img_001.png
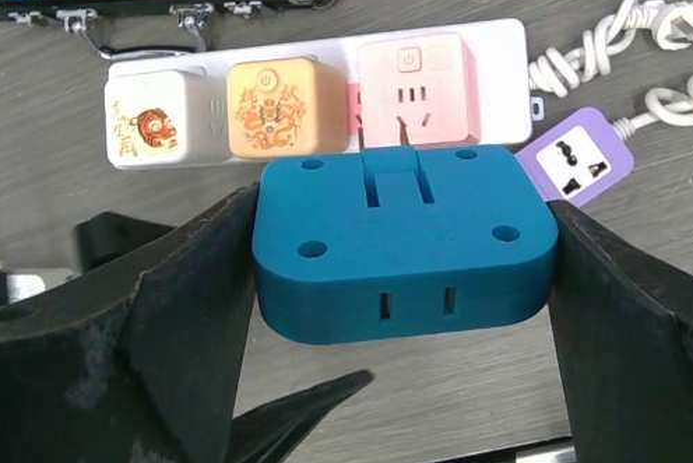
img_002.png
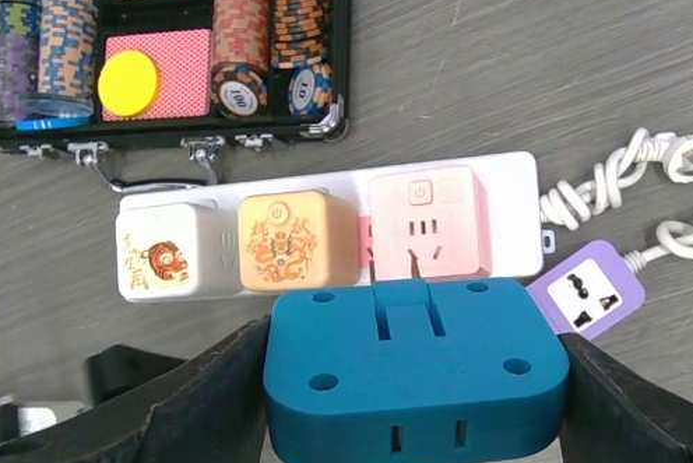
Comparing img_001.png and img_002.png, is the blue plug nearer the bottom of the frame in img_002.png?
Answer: Yes
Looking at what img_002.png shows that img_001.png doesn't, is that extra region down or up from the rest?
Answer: Up
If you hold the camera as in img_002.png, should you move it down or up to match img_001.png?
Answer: Down
